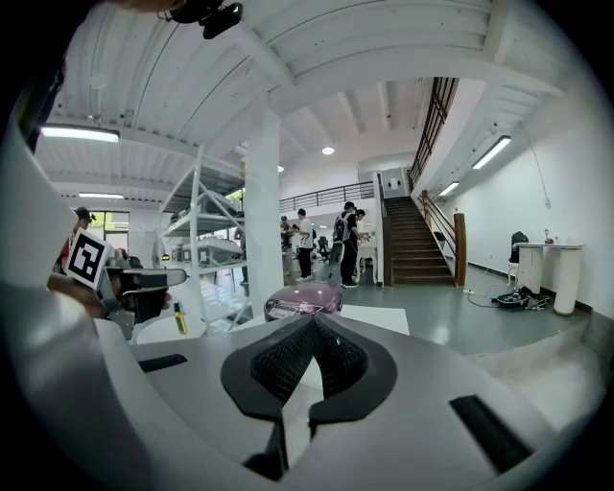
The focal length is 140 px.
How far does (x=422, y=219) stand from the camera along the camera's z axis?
154.78 inches

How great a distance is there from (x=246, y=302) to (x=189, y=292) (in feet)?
3.253

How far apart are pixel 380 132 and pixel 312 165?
13.023 feet

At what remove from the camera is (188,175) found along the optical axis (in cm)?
96.5

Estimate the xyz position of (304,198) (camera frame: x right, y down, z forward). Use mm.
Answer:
(-557, -2518, 7819)

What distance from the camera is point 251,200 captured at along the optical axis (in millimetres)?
1191

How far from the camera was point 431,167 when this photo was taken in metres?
2.723

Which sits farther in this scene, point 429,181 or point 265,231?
point 429,181

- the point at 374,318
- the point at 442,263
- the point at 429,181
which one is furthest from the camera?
the point at 429,181

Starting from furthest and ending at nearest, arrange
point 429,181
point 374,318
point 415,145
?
1. point 415,145
2. point 429,181
3. point 374,318

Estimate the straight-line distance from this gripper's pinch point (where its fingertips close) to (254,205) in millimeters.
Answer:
1248

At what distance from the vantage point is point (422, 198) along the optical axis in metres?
3.783

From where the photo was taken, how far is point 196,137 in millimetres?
1564

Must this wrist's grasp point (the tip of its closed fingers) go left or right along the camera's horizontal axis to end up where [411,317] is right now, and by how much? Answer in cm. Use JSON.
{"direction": "right", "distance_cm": 113.0}

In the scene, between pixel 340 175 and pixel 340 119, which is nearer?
pixel 340 119

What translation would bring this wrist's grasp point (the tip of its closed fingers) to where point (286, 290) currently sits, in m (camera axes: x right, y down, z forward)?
(-0.107, 0.133, 0.459)

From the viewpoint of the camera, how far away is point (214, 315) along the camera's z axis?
3.334 ft

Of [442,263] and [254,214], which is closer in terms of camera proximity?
[254,214]

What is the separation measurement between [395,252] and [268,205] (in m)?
3.115

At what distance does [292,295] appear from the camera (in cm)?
50.5

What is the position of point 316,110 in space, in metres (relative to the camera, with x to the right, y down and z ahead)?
(0.058, -5.579, 4.770)

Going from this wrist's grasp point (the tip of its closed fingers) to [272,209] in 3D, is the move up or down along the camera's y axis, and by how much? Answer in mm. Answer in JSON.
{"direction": "up", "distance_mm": 373}

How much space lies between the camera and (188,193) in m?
1.286

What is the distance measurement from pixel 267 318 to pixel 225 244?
0.992 m

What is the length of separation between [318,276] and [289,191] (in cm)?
608.5

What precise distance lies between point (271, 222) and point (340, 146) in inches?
299.65

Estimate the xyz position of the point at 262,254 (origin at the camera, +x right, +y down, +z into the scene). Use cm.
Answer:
(-44.2, 8.8, 118.2)
